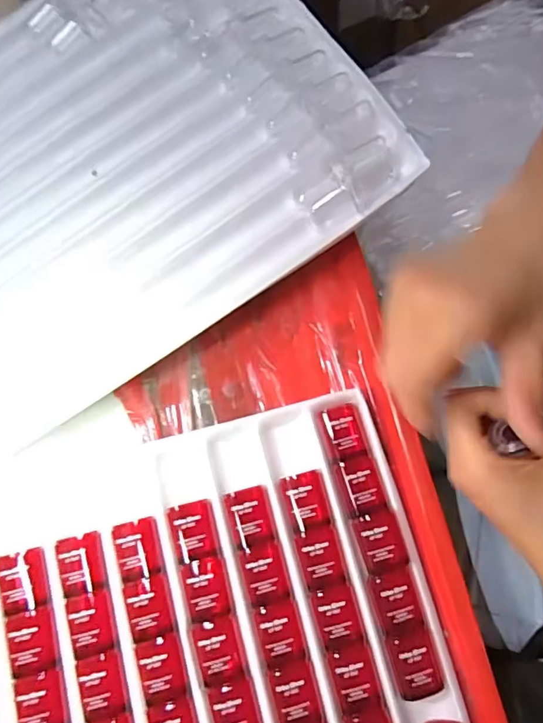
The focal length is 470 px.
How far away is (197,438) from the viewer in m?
0.356

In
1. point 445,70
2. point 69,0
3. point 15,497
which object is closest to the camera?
point 15,497

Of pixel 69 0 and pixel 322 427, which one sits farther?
pixel 69 0

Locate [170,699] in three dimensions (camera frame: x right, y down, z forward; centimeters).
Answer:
(-6.4, 22.6, 30.1)

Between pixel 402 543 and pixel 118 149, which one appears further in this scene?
pixel 118 149

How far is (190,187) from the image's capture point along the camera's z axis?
0.367 metres

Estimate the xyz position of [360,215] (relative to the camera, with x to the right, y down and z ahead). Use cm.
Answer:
(6.7, -10.1, 34.3)

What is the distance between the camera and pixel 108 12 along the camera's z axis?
40.1cm

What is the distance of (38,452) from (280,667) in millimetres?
237

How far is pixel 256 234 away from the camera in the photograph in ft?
1.169

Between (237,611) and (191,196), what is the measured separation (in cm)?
30.0

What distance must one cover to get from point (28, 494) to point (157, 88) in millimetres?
323

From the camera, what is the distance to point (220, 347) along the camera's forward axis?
39.4 centimetres

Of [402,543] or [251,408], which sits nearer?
[402,543]

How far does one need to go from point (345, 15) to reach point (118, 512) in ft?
3.459

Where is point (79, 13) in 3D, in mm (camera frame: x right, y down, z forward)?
(-142, -262, 402)

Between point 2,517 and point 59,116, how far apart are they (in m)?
0.309

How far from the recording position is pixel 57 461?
0.371m

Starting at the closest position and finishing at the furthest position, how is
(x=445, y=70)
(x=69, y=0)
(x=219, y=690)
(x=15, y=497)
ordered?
1. (x=219, y=690)
2. (x=15, y=497)
3. (x=69, y=0)
4. (x=445, y=70)

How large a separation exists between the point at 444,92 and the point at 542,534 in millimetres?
617

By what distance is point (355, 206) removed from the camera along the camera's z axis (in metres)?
0.346

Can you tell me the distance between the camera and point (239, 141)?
14.38 inches

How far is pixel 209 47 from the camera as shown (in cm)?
37.8
